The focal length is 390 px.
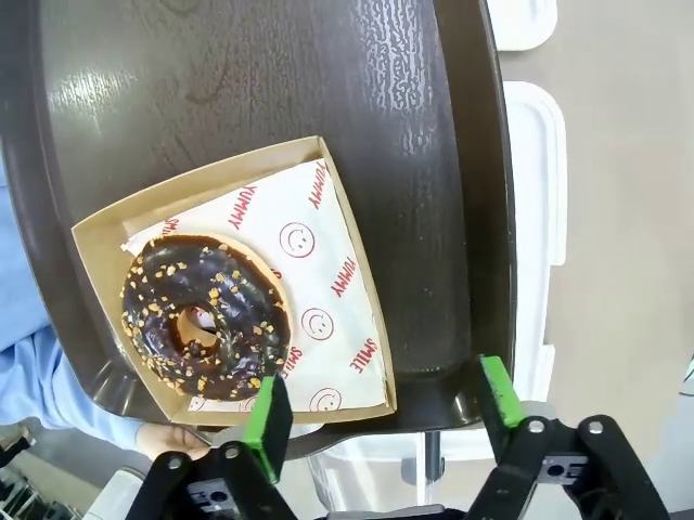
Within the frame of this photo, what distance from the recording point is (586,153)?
0.353 metres

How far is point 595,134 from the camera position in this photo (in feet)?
1.133

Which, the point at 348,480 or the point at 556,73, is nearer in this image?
the point at 556,73

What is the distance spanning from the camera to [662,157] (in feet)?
1.126

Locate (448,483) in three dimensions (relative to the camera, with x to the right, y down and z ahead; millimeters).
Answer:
(166, 328, 522)

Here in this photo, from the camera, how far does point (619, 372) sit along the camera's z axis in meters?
0.444

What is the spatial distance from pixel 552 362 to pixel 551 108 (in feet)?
1.000

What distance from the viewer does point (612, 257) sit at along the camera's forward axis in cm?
39.0

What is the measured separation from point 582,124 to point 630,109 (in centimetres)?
7.4

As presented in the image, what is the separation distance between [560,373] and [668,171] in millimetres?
295

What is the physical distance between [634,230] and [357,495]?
0.525 meters

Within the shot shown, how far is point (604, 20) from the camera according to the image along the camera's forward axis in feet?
0.979

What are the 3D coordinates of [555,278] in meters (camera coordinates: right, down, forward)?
(0.247, 0.012, 0.403)

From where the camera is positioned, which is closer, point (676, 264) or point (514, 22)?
point (514, 22)

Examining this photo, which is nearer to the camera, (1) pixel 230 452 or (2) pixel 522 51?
(1) pixel 230 452

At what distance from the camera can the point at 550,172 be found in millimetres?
362

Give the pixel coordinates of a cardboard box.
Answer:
(335, 272)

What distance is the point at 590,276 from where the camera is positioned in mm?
399
